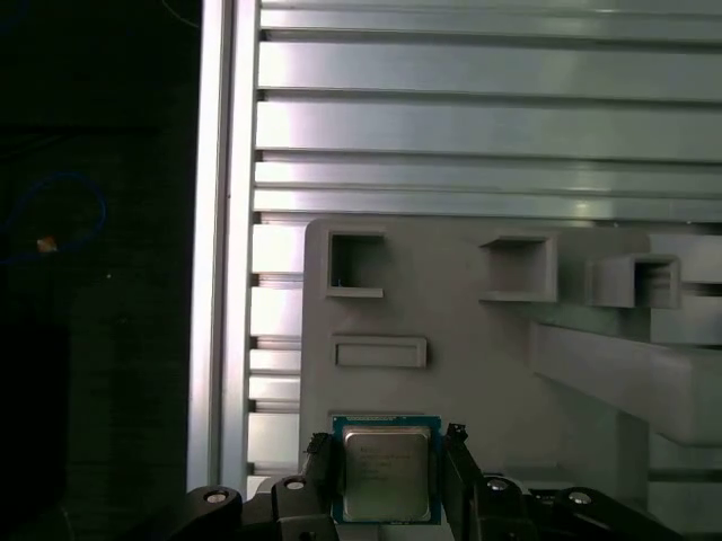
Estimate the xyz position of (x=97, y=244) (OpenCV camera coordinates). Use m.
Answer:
(-0.678, -0.085, 1.149)

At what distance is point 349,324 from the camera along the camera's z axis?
27.8 cm

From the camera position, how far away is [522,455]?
0.276 metres

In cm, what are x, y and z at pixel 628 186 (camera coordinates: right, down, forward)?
(17.5, -5.9, 28.8)

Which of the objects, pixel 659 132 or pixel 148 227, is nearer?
pixel 659 132

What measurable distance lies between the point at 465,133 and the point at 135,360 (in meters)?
1.105

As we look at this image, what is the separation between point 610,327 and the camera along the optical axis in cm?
27.8

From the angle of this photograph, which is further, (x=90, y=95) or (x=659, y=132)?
(x=90, y=95)

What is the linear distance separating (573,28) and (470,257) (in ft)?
0.547

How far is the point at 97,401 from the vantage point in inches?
44.54

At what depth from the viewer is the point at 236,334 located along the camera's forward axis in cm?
28.5

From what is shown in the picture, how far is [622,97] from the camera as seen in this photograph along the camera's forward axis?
0.288 m

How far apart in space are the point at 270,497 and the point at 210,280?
7.62 inches

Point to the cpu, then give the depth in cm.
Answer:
[386, 462], 14.9 cm

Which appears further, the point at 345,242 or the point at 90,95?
the point at 90,95

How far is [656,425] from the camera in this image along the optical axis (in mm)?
150

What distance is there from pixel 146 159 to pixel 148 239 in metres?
0.209

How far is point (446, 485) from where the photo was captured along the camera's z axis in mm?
140
